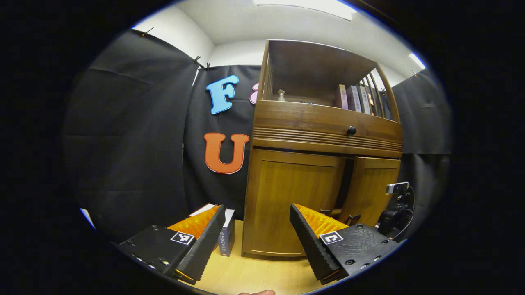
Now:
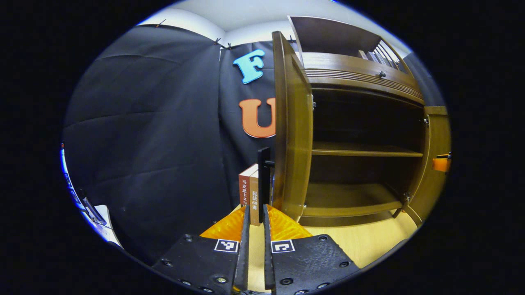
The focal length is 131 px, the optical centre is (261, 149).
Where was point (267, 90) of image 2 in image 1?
[233, 124]
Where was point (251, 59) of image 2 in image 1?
[224, 86]
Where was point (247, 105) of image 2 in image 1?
[211, 139]
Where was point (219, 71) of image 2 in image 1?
[191, 97]
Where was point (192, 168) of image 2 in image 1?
[156, 193]
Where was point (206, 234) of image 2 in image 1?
on the gripper
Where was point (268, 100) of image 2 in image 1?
[232, 136]
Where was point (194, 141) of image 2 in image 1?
[157, 169]
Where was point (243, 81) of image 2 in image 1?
[212, 111]
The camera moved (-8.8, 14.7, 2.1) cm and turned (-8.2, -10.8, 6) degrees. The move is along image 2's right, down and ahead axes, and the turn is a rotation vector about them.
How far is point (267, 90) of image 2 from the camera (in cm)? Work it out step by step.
Match in image 1: (233, 124)
Lens distortion: too large to triangulate
Depth by eye ~ 73.9 cm
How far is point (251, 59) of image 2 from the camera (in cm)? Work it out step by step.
Match in image 1: (224, 86)
Lens distortion: too large to triangulate
Depth by eye ~ 72.7 cm
